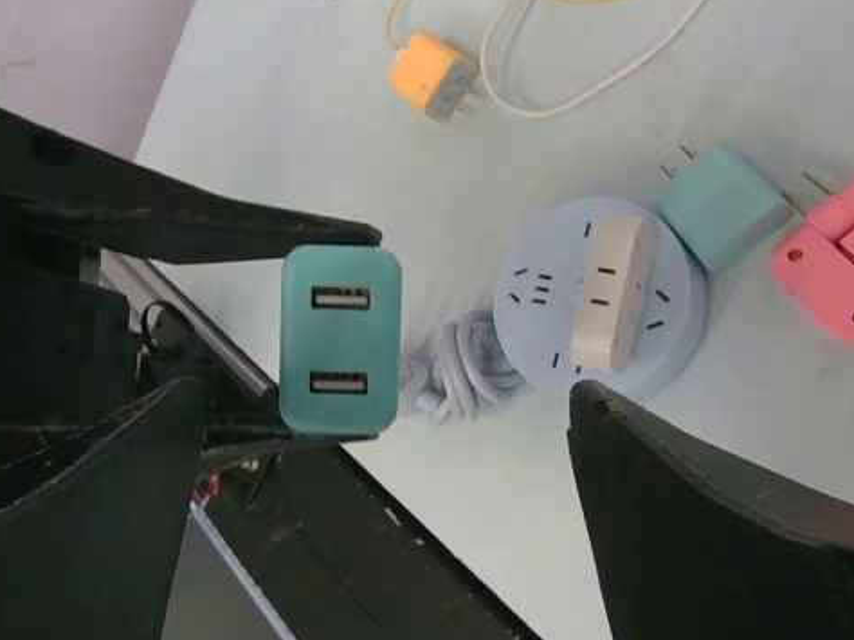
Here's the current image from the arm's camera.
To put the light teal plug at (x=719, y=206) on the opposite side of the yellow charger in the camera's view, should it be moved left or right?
Left.
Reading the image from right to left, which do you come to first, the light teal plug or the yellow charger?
The light teal plug.
